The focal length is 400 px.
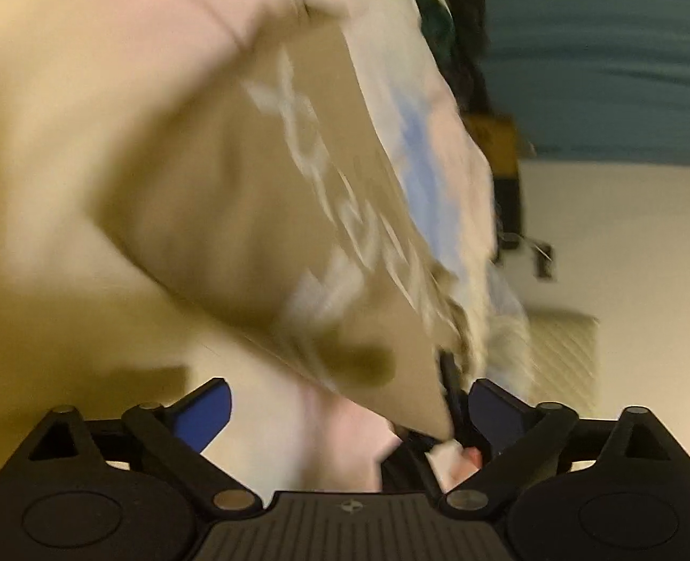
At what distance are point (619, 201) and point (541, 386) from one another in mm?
1052

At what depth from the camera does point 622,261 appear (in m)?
1.503

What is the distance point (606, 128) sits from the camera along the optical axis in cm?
162.3

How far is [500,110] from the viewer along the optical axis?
1737 mm

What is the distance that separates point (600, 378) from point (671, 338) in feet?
1.309

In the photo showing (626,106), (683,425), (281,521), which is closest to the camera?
(281,521)

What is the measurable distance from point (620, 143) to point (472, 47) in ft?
3.979

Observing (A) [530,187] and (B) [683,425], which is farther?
(A) [530,187]

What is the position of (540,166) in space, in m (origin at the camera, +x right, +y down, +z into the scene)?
(1.035, -0.609, 1.874)

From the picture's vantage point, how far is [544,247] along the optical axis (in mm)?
1637

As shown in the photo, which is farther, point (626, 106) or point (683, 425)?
point (626, 106)

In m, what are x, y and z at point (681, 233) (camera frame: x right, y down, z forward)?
(1.637, -0.244, 1.415)

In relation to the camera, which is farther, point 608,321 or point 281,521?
point 608,321

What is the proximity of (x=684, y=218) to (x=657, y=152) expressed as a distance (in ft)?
1.414

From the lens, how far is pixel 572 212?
170.0cm

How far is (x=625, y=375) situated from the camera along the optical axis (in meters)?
1.314

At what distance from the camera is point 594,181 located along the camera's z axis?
67.47 inches

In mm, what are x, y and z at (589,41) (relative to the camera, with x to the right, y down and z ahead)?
(1032, -1031, 1233)

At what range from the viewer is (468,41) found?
1077 mm

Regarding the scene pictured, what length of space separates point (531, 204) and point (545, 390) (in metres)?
0.948

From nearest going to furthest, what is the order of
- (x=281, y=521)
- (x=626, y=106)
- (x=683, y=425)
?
(x=281, y=521)
(x=683, y=425)
(x=626, y=106)

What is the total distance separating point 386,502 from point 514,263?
1828 mm

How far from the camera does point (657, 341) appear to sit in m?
1.302
